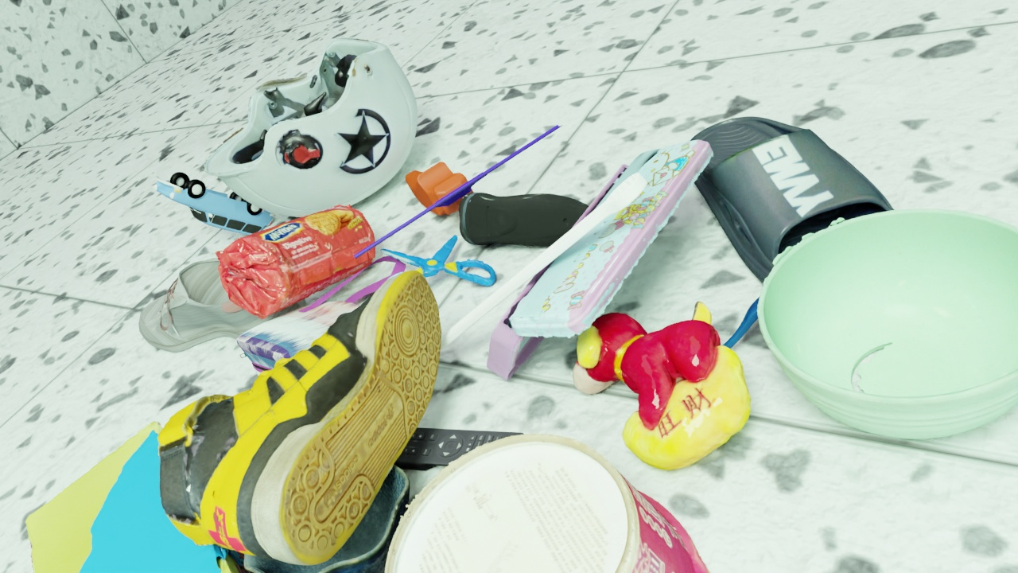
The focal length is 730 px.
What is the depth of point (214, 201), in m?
0.919
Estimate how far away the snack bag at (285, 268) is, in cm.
73.2
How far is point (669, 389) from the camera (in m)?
0.444
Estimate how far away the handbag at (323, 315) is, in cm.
69.1
